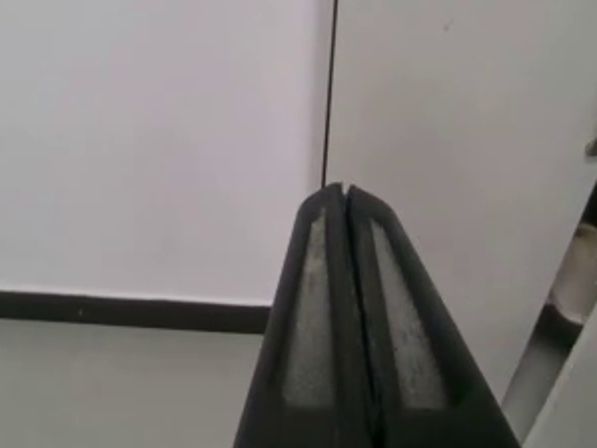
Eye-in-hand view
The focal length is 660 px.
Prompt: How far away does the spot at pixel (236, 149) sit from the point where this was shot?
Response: 82.2 centimeters

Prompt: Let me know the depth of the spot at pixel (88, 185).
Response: 87.0 centimeters

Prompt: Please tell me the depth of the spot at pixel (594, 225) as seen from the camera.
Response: 76.1 centimeters

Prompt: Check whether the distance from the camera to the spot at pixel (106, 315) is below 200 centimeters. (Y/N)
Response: Y

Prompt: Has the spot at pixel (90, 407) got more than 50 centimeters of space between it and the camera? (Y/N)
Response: Y

